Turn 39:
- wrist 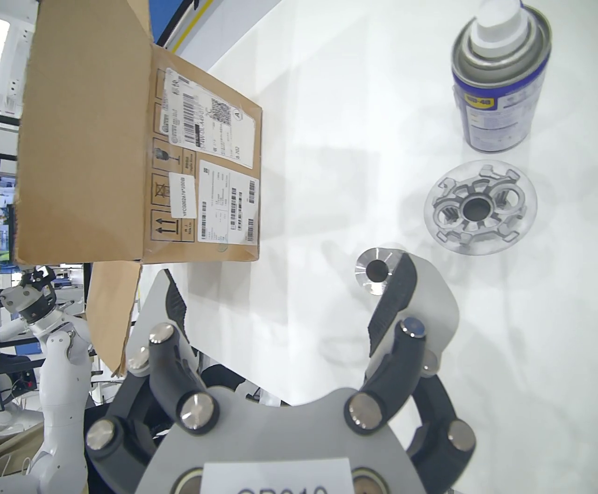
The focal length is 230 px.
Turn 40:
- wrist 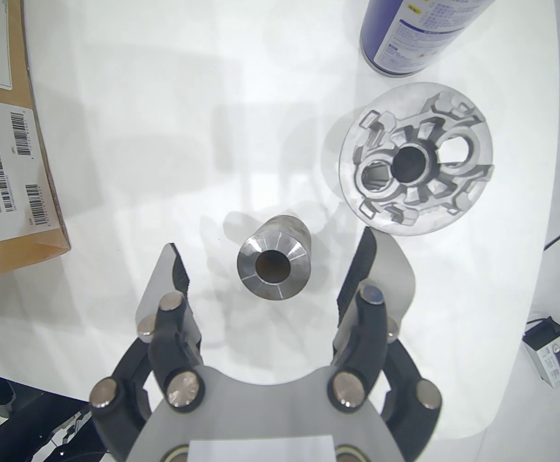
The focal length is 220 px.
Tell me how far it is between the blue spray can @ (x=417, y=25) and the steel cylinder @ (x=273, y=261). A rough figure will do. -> 12 centimeters
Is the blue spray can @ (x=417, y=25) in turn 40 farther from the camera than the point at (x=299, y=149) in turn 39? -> no
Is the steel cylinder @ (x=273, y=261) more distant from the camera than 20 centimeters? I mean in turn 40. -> no
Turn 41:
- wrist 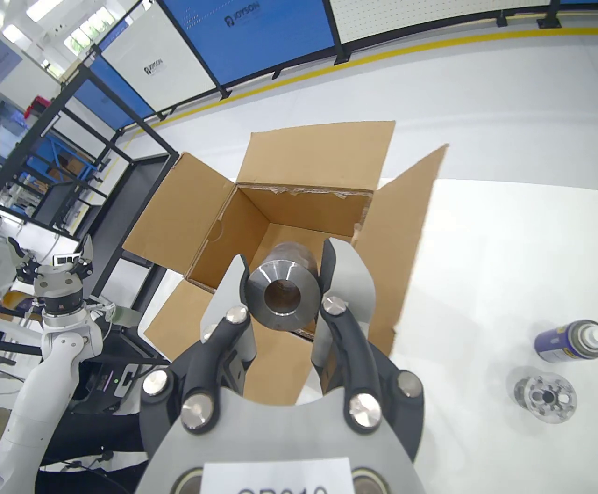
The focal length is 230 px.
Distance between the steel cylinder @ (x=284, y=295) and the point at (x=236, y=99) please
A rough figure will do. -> 310 centimeters
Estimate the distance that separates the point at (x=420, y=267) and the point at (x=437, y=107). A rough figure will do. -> 149 centimeters
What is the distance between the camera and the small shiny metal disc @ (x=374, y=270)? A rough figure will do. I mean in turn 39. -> 18 centimeters
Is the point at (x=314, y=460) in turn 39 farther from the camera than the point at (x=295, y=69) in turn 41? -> no
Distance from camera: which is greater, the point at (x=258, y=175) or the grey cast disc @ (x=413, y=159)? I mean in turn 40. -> the point at (x=258, y=175)
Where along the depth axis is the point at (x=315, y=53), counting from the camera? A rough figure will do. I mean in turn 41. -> 207 centimeters
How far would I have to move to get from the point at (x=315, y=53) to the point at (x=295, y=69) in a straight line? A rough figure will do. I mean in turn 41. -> 34 centimeters
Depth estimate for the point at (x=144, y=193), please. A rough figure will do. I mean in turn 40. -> 17 centimeters
